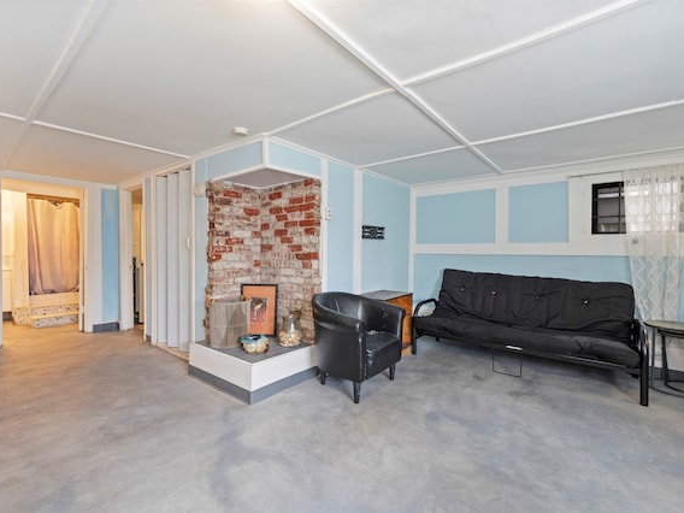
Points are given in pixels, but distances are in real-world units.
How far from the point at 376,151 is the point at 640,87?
1.99 m

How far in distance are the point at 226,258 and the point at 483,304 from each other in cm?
308

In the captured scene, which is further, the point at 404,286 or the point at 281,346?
the point at 404,286

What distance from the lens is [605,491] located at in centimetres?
171

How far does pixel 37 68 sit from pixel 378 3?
6.34 feet

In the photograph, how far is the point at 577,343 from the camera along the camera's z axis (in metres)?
2.98

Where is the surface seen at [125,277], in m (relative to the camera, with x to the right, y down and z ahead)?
(-3.35, 0.33, 5.23)

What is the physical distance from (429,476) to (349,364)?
104cm

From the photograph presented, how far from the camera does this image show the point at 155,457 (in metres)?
2.03

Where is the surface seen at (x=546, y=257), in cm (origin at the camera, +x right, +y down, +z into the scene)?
(253, 1, 406)

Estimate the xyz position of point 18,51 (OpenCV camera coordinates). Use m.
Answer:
(-1.65, -1.05, 1.74)

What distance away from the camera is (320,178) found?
11.4 feet

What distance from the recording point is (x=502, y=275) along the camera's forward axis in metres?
4.16

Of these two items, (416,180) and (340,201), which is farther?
(416,180)

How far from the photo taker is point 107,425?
7.84ft

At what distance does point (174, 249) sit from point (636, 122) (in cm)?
466

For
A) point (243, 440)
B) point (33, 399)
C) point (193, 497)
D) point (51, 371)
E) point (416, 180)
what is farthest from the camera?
point (416, 180)

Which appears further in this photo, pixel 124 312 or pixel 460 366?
pixel 124 312

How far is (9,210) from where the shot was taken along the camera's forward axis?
19.4 feet

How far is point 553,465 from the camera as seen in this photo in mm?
1931

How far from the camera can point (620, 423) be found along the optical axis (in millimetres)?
2389

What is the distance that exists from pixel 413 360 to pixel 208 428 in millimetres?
2263

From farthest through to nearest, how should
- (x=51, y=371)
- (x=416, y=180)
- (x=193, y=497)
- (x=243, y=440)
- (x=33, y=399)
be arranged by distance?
1. (x=416, y=180)
2. (x=51, y=371)
3. (x=33, y=399)
4. (x=243, y=440)
5. (x=193, y=497)
